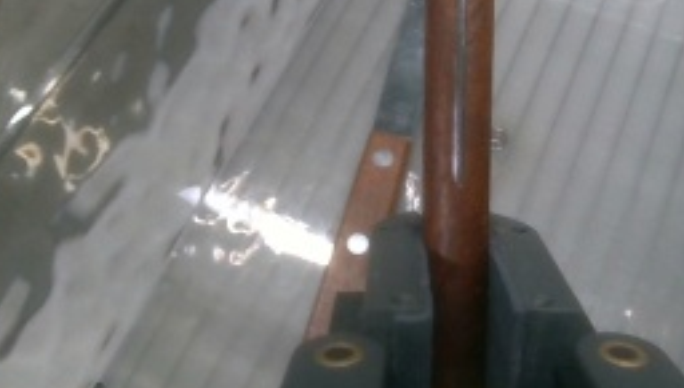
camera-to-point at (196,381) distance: 6.4 in.
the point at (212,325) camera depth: 6.6 in.
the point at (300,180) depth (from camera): 7.2 in.
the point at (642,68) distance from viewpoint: 7.5 in.
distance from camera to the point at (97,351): 6.6 in.
